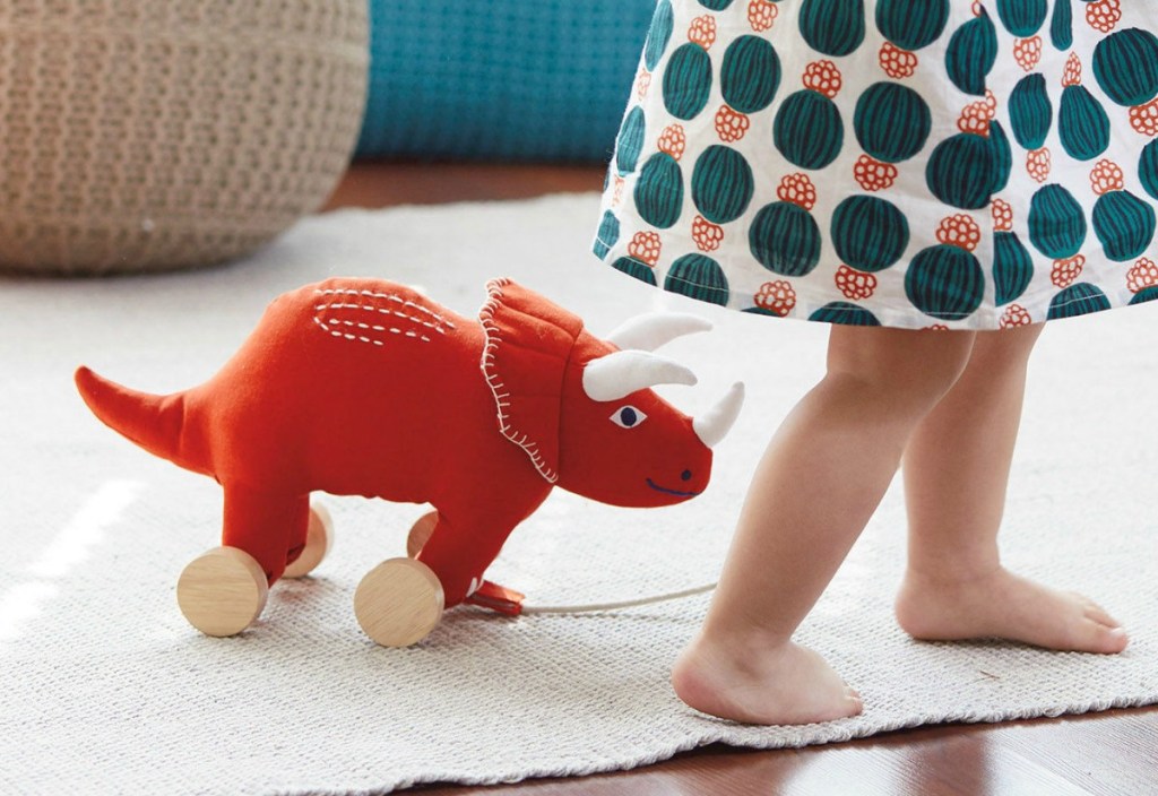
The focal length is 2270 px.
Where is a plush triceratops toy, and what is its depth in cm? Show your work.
Pixel: (415, 440)
Edge pixels: (104, 421), (739, 394)
Size in pixels = √((739 - 104)² + (421 - 394)²) = 636 px
True size ≈ 36.0 cm
Distance from the camera = focal length × true size / size in pixels = 2270 × 36.0 / 636 = 128.5 cm
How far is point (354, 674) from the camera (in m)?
1.269
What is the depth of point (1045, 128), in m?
1.176
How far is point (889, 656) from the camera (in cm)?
132.6
